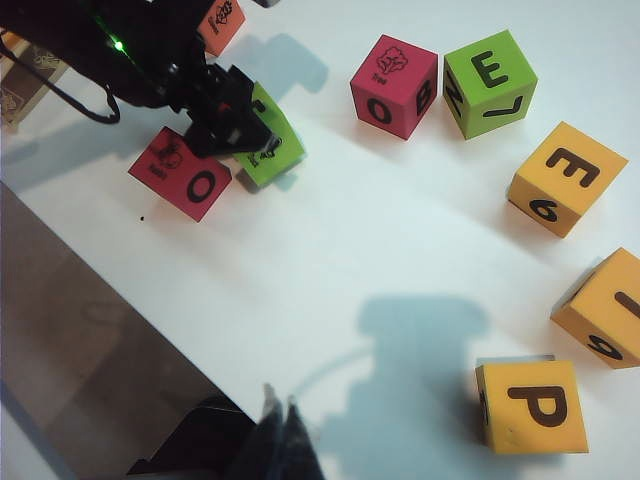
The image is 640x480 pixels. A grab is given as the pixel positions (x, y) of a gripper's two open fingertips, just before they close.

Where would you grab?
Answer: [[464, 405], [583, 404]]

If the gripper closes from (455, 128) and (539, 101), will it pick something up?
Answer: Yes

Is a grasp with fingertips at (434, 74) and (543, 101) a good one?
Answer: No

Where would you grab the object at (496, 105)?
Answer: [[437, 119], [538, 72]]

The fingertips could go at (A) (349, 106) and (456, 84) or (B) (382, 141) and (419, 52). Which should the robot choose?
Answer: B

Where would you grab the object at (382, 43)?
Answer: [[348, 86], [432, 119]]

